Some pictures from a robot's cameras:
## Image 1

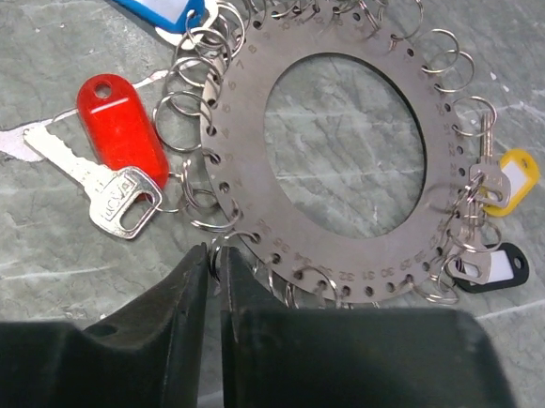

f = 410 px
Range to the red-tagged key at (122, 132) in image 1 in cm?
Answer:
14.3cm.
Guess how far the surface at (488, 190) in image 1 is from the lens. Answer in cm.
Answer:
22.0cm.
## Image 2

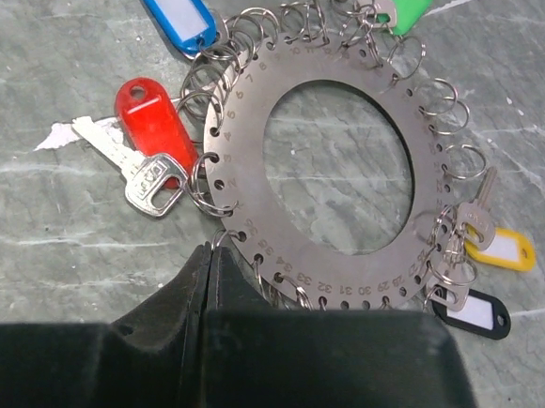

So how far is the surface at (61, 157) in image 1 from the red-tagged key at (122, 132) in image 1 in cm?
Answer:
2.3cm.
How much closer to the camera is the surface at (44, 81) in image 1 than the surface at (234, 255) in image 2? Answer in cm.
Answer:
3.3cm.
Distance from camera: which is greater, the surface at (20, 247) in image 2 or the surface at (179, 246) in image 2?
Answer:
The surface at (179, 246) in image 2.
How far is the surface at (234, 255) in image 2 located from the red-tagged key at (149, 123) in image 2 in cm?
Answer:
6.6cm.
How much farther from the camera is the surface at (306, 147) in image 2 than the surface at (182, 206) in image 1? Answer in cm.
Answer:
4.6cm.
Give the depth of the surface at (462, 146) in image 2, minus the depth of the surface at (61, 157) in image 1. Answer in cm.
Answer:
10.4cm.
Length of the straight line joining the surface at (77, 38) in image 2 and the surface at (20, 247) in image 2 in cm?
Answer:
9.0cm.
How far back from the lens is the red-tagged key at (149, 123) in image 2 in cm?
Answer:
16.4cm.
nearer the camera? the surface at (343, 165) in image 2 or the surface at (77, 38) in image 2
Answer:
The surface at (77, 38) in image 2.
